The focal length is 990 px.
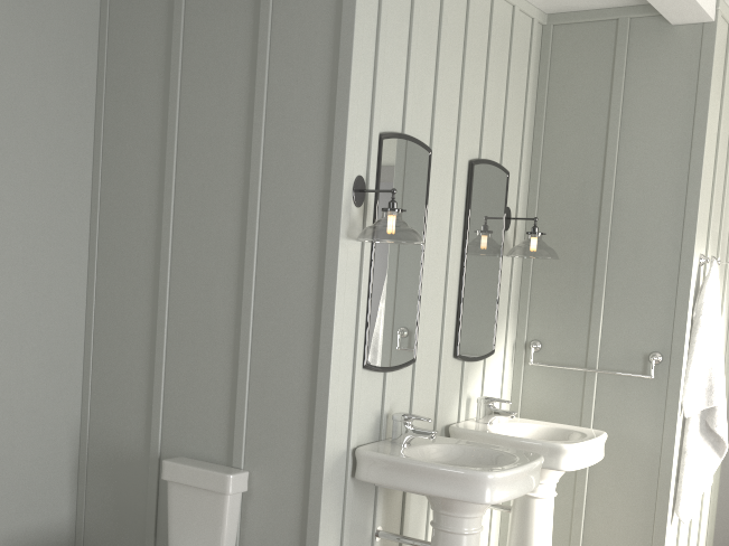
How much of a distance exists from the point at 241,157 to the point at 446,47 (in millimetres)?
982

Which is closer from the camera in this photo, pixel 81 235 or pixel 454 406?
pixel 81 235

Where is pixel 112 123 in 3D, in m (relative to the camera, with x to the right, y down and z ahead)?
(-1.00, -0.60, 3.91)

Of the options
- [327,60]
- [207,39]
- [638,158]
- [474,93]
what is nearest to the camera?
[327,60]

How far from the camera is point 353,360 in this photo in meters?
3.54

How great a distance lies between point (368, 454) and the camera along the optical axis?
350 centimetres

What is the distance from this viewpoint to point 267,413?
3521 mm

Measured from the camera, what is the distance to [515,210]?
15.8 feet

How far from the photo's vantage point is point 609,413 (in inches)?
186

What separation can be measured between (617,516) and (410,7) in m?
2.50

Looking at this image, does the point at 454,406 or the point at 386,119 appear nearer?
the point at 386,119

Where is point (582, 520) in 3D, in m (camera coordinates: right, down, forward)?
(1.02, 1.17, 4.76)

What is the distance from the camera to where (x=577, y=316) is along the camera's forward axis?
190 inches

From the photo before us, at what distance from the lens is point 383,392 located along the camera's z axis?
3.75 meters

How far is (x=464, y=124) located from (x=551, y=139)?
85 cm

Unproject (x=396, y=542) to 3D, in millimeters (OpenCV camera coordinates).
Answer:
(123, 1017, 3731)

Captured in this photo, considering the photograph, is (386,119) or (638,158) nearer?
(386,119)

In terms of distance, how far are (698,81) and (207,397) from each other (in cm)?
257

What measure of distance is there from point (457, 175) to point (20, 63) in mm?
1782

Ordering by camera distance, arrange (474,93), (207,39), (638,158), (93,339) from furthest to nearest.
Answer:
1. (638,158)
2. (474,93)
3. (93,339)
4. (207,39)

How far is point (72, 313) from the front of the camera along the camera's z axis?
3.89m

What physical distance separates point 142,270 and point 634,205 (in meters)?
2.27

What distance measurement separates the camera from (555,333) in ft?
16.0
